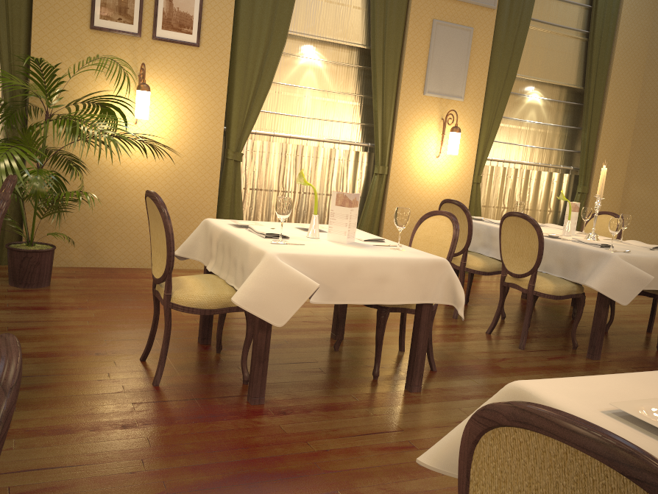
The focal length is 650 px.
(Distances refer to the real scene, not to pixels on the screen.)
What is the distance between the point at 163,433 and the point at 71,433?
363 millimetres

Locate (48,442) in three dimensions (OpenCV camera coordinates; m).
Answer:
(-1.10, 0.77, 2.55)

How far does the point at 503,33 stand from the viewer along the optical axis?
7185 millimetres

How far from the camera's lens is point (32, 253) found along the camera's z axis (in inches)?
185

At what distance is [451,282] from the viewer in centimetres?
344

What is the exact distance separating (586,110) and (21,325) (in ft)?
22.2

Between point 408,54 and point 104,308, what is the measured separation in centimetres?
403

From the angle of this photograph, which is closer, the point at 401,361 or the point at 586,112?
the point at 401,361

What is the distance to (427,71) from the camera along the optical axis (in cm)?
681

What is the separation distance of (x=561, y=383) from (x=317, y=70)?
17.7 ft

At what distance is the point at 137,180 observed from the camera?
18.8ft

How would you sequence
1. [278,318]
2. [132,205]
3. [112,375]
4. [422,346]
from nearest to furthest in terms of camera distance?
[278,318], [112,375], [422,346], [132,205]

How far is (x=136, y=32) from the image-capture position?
5.49 metres

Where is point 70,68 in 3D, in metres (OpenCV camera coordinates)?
(-2.13, -1.47, 5.32)

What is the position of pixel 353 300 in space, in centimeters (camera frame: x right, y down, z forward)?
(12, 26, 322)

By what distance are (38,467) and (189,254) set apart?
69.9 inches

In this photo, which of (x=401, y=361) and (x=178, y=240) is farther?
(x=178, y=240)

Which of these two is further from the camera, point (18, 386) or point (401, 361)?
point (401, 361)

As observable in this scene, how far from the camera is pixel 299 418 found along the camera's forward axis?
10.00 ft

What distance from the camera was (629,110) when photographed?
822cm

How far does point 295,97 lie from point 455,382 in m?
3.67

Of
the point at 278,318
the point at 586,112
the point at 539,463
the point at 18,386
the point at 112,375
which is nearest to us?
the point at 18,386

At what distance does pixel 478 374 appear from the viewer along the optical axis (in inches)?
157
